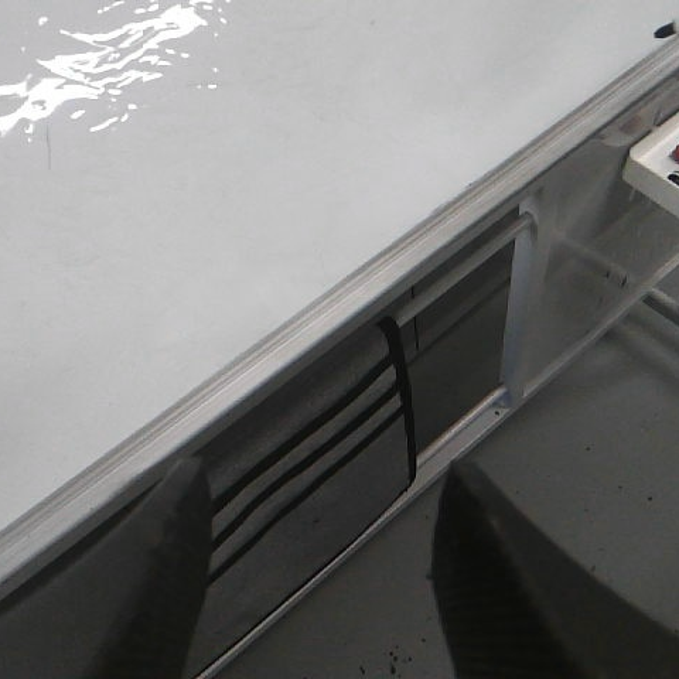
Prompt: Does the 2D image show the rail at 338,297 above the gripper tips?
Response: yes

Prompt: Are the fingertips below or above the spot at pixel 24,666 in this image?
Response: above

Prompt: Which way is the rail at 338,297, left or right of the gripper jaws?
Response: right

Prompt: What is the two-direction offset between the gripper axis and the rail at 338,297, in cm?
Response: right: 1.1, then down: 4.6

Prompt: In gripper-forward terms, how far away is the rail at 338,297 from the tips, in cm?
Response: 23.7

